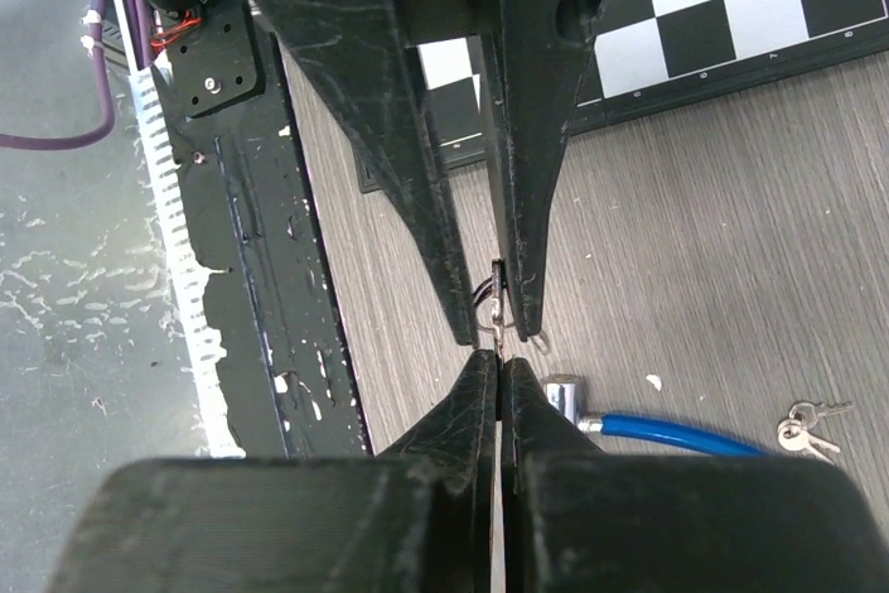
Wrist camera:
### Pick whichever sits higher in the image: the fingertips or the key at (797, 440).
the fingertips

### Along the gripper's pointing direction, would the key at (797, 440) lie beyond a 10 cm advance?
no

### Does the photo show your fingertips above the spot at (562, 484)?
yes

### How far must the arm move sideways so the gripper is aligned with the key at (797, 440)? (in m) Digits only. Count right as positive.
0.158

